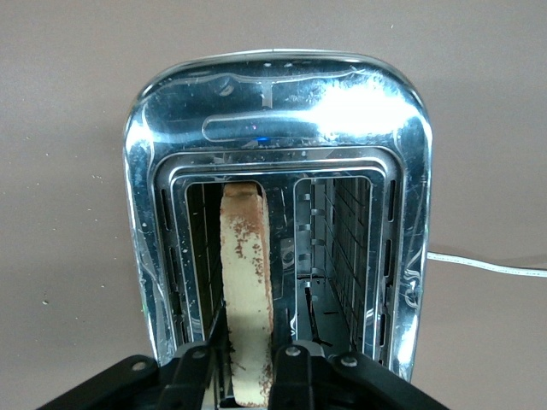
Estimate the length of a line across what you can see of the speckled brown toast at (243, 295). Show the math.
True size ≈ 2.0 cm
Endpoints: (224, 296), (271, 294)
Size in pixels = √((271 - 224)² + (296 - 294)²) = 47 px
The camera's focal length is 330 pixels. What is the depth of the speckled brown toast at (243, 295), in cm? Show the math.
Depth = focal length · true size / size in pixels = 330 · 2.0 / 47 = 14.0 cm
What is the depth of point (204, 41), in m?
0.302
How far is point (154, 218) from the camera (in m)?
0.160
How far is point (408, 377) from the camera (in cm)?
19.1
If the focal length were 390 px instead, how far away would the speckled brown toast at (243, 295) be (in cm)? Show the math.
Depth = focal length · true size / size in pixels = 390 · 2.0 / 47 = 16.6 cm
